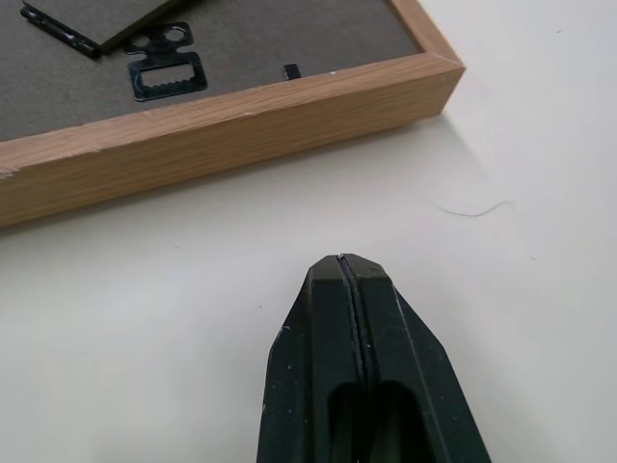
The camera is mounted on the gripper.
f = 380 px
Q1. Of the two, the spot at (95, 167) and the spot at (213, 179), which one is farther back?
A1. I'd go with the spot at (213, 179).

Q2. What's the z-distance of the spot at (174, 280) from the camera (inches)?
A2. I'd estimate 4in.

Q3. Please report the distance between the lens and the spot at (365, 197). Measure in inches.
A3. The camera is 5in from the spot at (365, 197).

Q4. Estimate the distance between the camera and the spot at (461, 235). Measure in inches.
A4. 5in or so.

